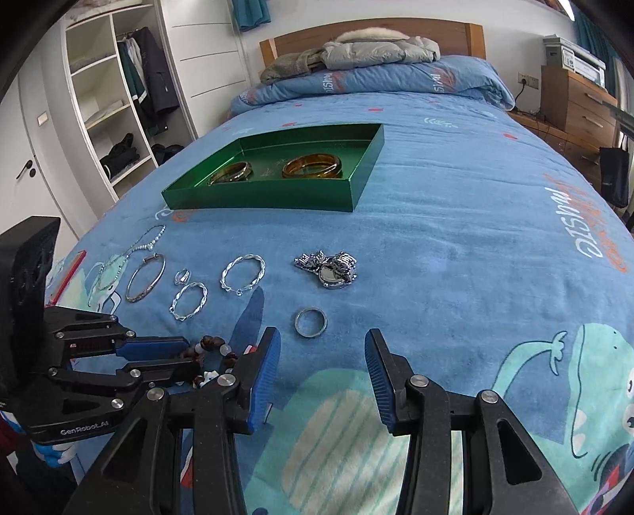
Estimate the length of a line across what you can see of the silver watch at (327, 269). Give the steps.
True size: about 4.6 cm
Endpoints: (296, 267), (356, 272)
Size in pixels = sqrt((356 - 296)^2 + (272 - 267)^2) = 60 px
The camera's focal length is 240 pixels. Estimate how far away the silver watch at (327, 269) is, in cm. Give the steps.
Distance = focal length * true size / size in pixels = 240 * 4.6 / 60 = 18.4 cm
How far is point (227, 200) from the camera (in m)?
0.269
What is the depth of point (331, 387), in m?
0.122
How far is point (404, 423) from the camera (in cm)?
6.1
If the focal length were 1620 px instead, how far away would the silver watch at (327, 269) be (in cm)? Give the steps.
Distance = focal length * true size / size in pixels = 1620 * 4.6 / 60 = 124.2 cm
